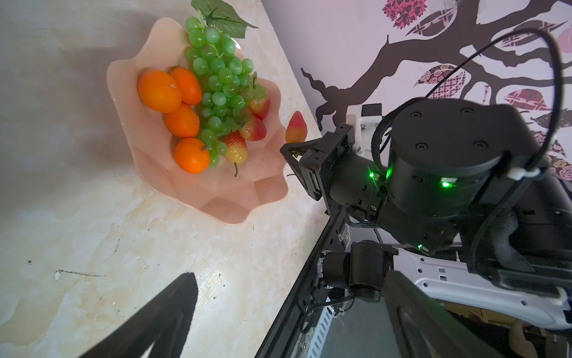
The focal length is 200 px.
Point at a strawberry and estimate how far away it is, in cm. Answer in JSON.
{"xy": [253, 132], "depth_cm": 31.0}
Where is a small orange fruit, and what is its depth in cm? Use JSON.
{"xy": [159, 92], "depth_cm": 21.1}
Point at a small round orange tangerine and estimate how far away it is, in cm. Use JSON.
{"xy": [185, 78], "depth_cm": 24.4}
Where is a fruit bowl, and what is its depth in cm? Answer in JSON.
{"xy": [223, 195], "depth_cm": 27.3}
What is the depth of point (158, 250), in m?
0.229
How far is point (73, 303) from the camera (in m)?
0.175
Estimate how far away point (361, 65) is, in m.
0.529
